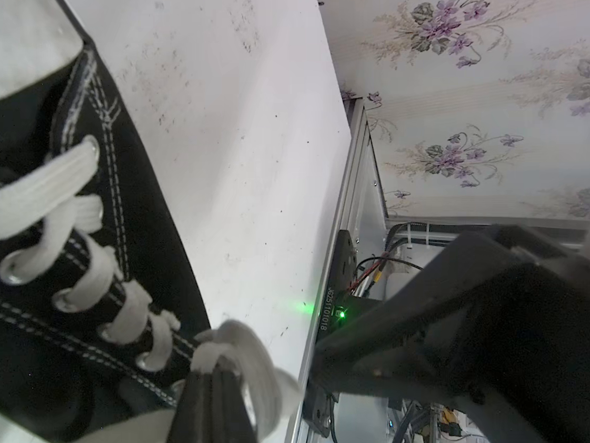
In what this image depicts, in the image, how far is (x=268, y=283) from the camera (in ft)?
0.904

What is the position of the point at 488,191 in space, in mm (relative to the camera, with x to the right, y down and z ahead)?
(312, -52, 681)

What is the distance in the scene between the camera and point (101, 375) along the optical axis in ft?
0.322

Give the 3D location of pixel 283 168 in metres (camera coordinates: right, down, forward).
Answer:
(-0.012, -0.042, 0.297)

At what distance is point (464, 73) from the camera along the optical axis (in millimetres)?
523

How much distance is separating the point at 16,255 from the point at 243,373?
2.61 inches

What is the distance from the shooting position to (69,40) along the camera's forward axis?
7.9 centimetres

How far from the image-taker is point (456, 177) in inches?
26.34

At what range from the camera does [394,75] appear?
539 millimetres

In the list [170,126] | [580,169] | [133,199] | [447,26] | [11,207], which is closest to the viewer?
[11,207]

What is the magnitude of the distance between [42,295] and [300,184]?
0.270 m

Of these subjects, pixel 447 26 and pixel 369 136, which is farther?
pixel 369 136

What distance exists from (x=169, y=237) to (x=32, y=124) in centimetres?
6.7

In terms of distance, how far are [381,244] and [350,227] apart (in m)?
0.237

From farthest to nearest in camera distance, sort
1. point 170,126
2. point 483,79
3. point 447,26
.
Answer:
point 483,79, point 447,26, point 170,126

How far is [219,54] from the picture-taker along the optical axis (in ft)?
0.668

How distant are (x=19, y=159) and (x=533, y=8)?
21.53 inches

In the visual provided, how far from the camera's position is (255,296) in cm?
25.6

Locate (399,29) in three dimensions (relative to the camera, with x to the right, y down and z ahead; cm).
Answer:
(13.1, -23.7, 48.7)

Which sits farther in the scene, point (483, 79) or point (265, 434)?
point (483, 79)

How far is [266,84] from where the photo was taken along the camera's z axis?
264 millimetres
